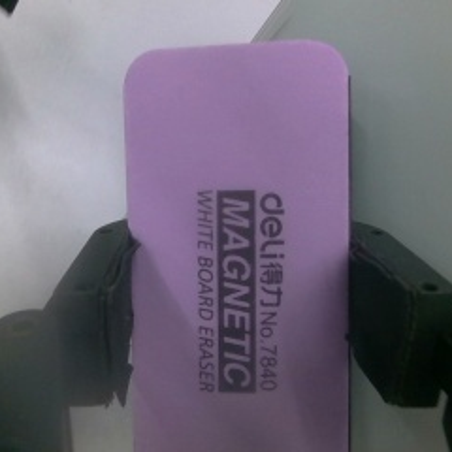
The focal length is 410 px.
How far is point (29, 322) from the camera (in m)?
0.066
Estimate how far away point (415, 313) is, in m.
0.066
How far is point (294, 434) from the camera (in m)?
0.082
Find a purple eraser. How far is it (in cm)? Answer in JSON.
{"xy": [236, 108], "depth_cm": 8.1}
